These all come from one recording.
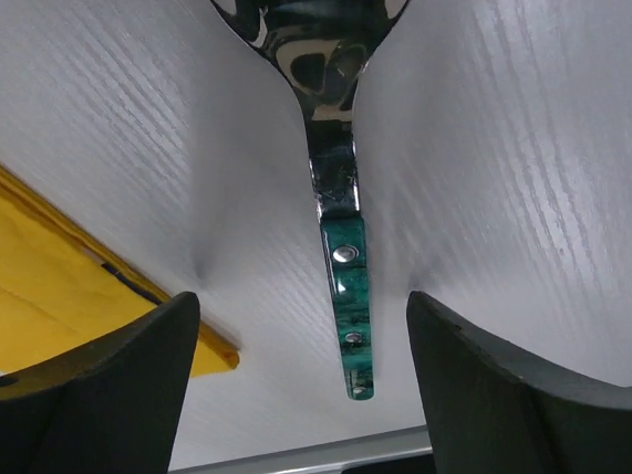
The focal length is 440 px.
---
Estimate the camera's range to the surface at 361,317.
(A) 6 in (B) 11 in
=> (A) 6 in
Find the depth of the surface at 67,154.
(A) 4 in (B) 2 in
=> (A) 4 in
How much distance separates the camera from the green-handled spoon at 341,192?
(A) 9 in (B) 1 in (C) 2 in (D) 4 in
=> (D) 4 in
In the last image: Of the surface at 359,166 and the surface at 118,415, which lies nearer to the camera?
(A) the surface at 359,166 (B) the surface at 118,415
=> (B) the surface at 118,415
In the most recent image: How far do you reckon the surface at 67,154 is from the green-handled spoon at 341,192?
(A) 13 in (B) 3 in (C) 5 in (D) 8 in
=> (B) 3 in
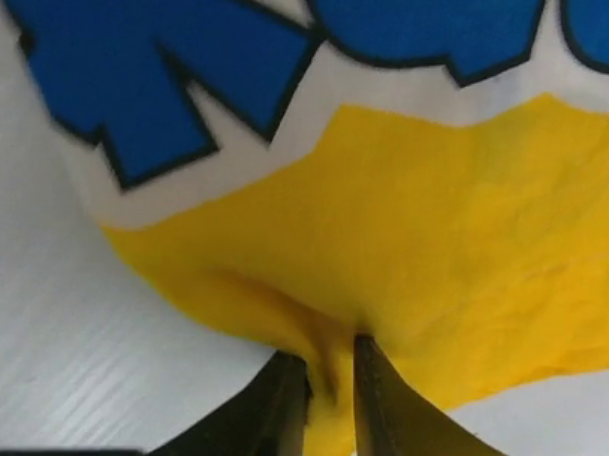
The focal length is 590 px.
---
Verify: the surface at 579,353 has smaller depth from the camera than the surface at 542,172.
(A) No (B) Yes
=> (A) No
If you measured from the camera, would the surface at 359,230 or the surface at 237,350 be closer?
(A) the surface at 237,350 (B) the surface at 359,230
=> (B) the surface at 359,230
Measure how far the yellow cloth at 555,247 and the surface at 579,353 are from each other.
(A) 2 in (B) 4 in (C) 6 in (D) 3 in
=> (A) 2 in
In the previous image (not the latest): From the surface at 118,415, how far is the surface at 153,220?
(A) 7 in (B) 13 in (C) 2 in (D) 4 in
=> (C) 2 in
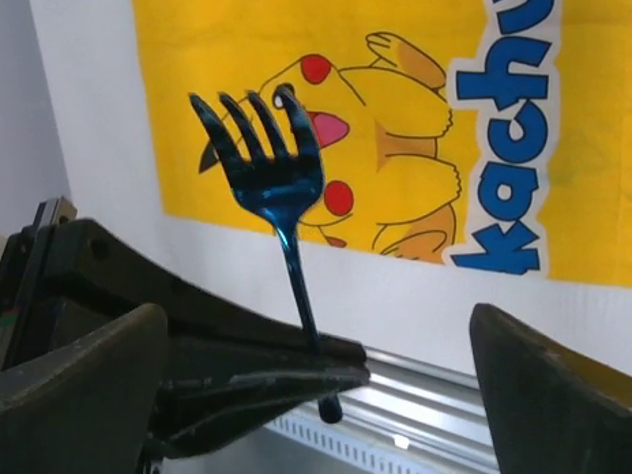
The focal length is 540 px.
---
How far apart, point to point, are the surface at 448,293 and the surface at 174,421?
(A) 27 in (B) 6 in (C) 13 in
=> (C) 13 in
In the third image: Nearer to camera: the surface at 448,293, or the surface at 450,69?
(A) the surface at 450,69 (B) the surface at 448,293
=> (A) the surface at 450,69
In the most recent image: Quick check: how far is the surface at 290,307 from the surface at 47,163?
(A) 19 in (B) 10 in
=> (A) 19 in
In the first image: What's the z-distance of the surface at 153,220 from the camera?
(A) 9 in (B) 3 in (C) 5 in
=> (C) 5 in
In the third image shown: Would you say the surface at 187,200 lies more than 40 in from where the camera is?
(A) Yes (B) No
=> (B) No
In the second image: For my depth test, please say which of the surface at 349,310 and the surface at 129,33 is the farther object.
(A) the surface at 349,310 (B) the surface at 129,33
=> (A) the surface at 349,310
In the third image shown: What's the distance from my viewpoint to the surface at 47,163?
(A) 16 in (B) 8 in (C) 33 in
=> (C) 33 in
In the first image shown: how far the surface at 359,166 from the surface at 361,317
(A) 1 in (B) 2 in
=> (B) 2 in
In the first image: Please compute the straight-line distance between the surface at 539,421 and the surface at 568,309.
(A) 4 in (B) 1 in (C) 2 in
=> (A) 4 in
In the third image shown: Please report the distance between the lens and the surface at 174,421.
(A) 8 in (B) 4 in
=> (A) 8 in
